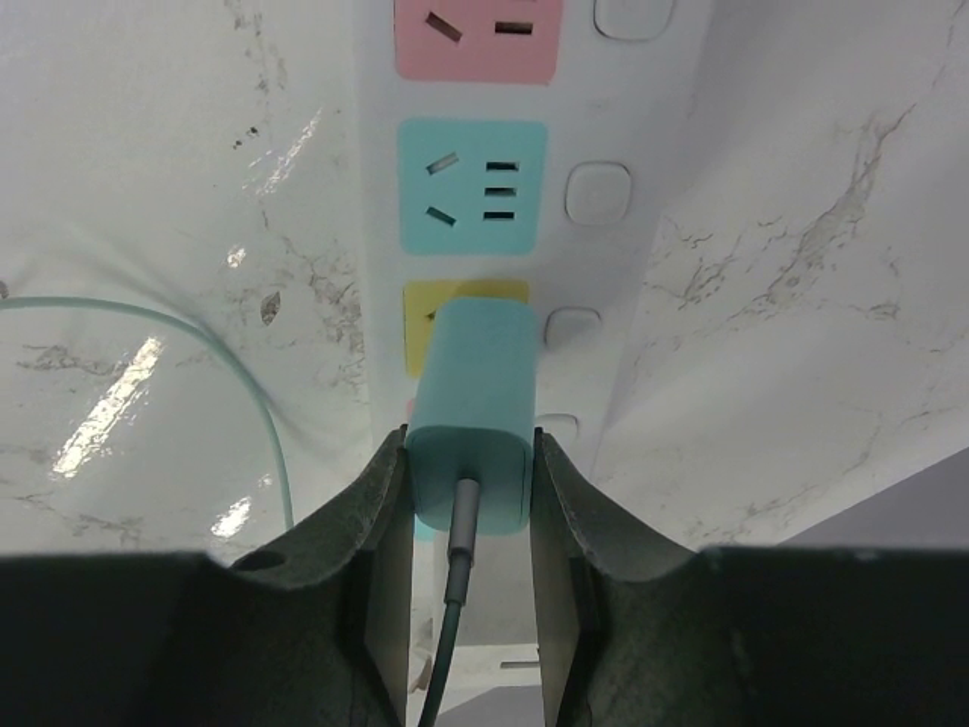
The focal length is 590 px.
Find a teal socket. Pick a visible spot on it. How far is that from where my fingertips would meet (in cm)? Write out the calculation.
Where the fingertips would meet: pixel (473, 447), depth ≈ 14.9 cm
Teal socket: pixel (473, 423), depth ≈ 12.7 cm
Ahead = object depth - fingertip depth = 12.7 - 14.9 = -2.2 cm
Right of the fingertips ≈ 0.0 cm
Down from the fingertips ≈ -0.8 cm
Distance = √(ahead² + right² + down²) = √((-2.2)² + 0.0² + (-0.8)²) = 2.3 cm
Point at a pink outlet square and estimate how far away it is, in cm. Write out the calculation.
Pixel: (492, 41)
Opposite edges: (395, 42), (557, 42)
Size in the image = 557 - 395 = 162 px
True size ≈ 3.4 cm
Depth = focal length · true size / size in the image = 590 · 3.4 / 162 = 12.4 cm
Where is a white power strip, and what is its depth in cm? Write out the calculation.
Pixel: (567, 177)
Opposite edges: (362, 237), (653, 237)
Size in the image = 653 - 362 = 291 px
True size ≈ 7.6 cm
Depth = focal length · true size / size in the image = 590 · 7.6 / 291 = 15.4 cm
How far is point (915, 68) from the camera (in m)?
0.161
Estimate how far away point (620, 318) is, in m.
0.174
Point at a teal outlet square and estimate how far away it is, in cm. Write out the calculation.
Pixel: (470, 174)
Opposite edges: (400, 187), (541, 187)
Size in the image = 541 - 400 = 141 px
True size ≈ 3.4 cm
Depth = focal length · true size / size in the image = 590 · 3.4 / 141 = 14.2 cm
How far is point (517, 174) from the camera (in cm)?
14.2
